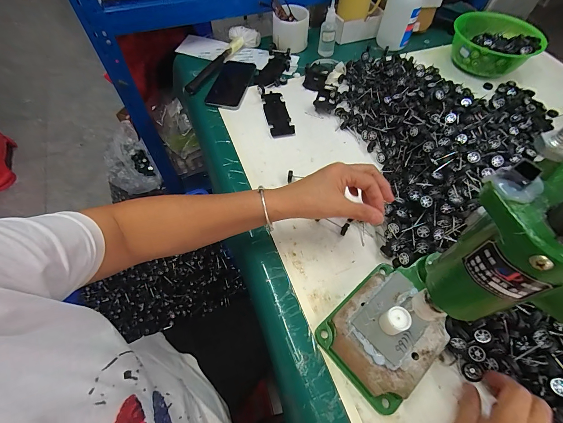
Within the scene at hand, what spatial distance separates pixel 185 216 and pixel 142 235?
53 millimetres

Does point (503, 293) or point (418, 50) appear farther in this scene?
point (418, 50)

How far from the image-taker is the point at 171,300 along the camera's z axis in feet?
3.002

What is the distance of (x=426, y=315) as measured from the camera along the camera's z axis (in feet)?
0.784

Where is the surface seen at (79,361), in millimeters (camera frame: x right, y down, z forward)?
(-161, 119, 223)

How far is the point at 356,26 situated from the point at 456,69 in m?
0.270

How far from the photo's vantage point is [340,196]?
0.332 metres

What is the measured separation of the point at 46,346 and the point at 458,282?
0.985ft

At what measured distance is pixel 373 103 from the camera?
58.2 centimetres

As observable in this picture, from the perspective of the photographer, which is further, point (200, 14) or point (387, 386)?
point (200, 14)

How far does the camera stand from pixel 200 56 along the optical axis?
27.46 inches

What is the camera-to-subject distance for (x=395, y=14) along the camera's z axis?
0.673m

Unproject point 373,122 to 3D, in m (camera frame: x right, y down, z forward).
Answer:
(0.178, -0.172, 0.542)

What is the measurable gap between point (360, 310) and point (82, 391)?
281mm

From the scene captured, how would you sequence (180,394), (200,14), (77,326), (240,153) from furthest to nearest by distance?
(200,14), (240,153), (180,394), (77,326)

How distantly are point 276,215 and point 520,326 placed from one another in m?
0.313

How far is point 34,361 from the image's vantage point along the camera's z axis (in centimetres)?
19.5

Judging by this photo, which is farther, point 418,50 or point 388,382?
point 418,50

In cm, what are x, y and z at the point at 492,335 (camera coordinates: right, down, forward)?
(25.3, 14.8, 33.5)

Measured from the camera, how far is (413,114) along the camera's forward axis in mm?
513

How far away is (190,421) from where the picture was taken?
0.325 metres

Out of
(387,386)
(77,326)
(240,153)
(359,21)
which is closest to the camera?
(77,326)

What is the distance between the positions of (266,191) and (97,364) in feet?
0.779
